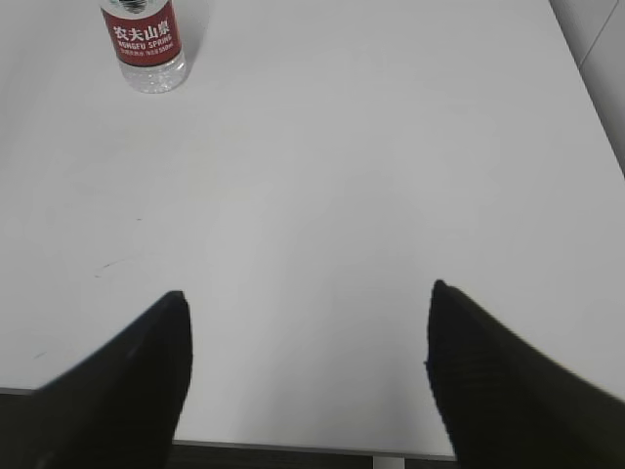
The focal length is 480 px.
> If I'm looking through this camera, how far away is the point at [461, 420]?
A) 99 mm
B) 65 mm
A
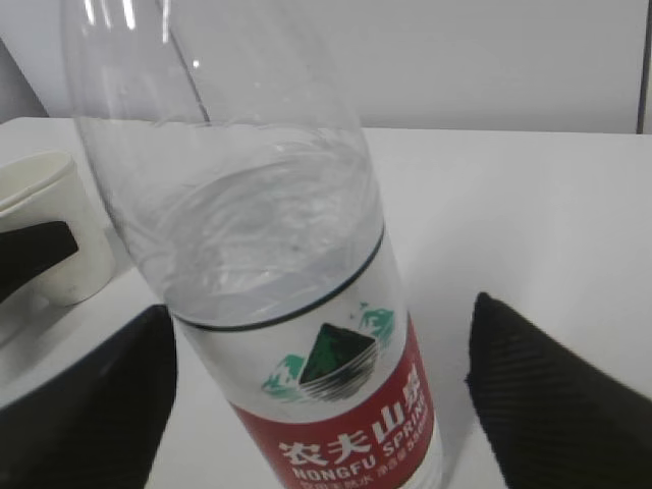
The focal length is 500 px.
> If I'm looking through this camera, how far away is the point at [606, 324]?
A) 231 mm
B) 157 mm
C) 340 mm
A
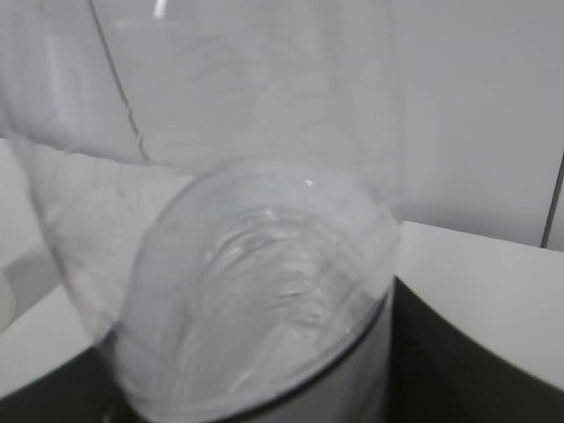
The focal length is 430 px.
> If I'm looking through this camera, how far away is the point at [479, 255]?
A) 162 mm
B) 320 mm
B
